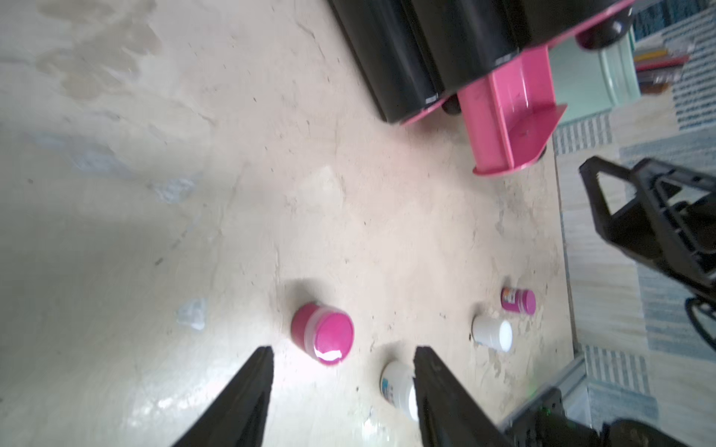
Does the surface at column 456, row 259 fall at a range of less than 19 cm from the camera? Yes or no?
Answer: no
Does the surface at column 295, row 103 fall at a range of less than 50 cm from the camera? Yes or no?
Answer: yes
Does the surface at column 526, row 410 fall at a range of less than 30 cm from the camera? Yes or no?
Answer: no
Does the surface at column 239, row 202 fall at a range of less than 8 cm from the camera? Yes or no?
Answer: no
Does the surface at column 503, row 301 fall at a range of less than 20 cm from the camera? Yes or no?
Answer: no
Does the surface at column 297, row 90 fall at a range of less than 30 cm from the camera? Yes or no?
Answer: yes
